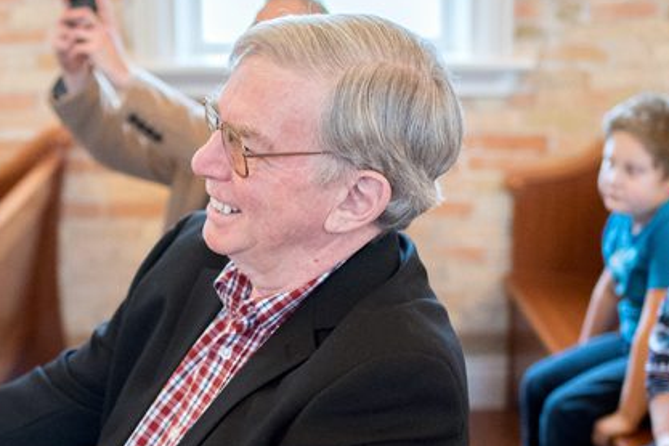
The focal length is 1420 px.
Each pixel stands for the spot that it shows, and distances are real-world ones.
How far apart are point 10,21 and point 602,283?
2.28 m

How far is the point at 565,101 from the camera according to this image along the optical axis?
494 cm

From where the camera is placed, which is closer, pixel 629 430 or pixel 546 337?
pixel 629 430

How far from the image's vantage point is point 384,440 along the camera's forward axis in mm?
1569

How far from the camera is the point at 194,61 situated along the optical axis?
4879 mm

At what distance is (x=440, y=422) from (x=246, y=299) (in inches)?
13.1

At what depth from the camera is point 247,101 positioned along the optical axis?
170 centimetres

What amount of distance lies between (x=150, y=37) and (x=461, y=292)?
1.41 m

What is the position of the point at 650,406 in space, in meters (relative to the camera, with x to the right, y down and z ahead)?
(0.64, 0.38, 2.94)

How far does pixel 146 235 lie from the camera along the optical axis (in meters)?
5.06

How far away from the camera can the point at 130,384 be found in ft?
6.24

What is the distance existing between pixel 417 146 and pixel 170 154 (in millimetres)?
1720

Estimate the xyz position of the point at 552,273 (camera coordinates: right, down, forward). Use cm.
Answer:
(75, 18, 497)

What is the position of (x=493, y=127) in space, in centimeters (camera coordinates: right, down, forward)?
(54, -33, 495)

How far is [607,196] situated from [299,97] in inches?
80.8

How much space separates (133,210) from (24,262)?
1.89ft

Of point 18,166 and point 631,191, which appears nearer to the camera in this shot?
point 631,191

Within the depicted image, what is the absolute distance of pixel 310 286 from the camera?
1.75m

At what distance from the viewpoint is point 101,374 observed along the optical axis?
208 cm

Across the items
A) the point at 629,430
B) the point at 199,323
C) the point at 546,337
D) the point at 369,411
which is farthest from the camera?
the point at 546,337

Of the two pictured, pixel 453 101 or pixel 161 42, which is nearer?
pixel 453 101

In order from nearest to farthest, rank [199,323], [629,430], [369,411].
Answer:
[369,411], [199,323], [629,430]

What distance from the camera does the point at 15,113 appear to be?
498cm
